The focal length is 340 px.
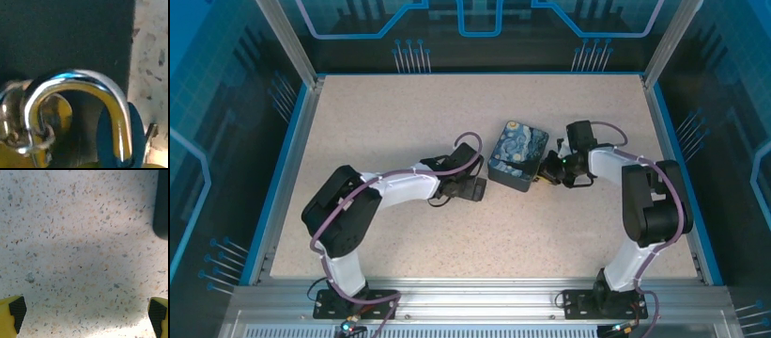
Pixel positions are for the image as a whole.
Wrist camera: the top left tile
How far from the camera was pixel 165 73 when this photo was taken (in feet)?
0.311

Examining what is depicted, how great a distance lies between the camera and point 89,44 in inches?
3.49

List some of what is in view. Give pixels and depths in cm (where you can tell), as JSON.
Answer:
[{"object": "silvery shackle", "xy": [76, 86]}, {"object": "padlock", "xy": [121, 146], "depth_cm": 7.7}]

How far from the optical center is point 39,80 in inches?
2.92

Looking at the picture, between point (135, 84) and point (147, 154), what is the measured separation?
0.93 inches

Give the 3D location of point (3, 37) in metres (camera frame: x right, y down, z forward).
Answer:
(-0.017, -0.010, 0.073)

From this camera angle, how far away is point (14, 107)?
0.079 meters

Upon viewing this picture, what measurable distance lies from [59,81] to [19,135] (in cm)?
1.9

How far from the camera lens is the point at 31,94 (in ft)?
0.246

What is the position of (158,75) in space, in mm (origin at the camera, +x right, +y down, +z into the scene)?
(22, -3, 97)

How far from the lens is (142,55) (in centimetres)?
9.8

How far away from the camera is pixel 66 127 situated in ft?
0.307

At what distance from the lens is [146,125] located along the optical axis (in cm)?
10.6
